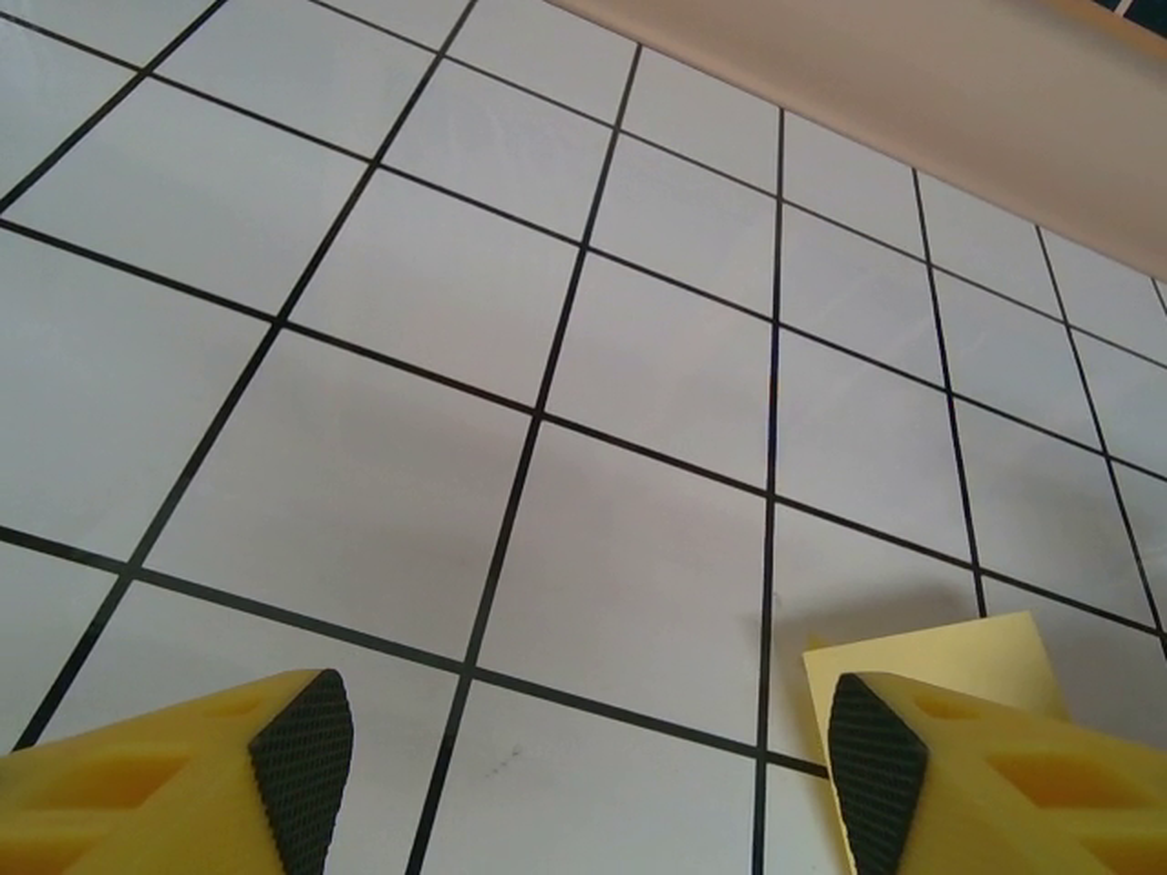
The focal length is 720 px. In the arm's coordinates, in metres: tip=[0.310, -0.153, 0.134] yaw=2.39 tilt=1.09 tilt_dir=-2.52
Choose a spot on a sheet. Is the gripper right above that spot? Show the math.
Sheet: at (949, 658)
Going straight down, the gripper lands at: (423, 815)
Error right in the picture ≈ 0.165 m
Error up in the picture ≈ 0.050 m
Picture right, in the arm's axes = (cos(yaw), sin(yaw)) = (cos(2.39), sin(2.39)) = (-0.731, 0.683)
Picture up, in the arm's axes = (-sin(yaw), cos(yaw)) = (-0.683, -0.731)
Move = error right · picture right + error up · picture up = 0.165 · (-0.731, 0.683) + 0.050 · (-0.683, -0.731) = (-0.155, 0.076) m
Target = tip + move = (0.310, -0.153) + (-0.155, 0.076) = (0.155, -0.077) m
Length of the move = √((-0.155)² + 0.076²) = 0.173 m
Lined up (within 0.02 m)? 0.173 ≥ 0.02, so no
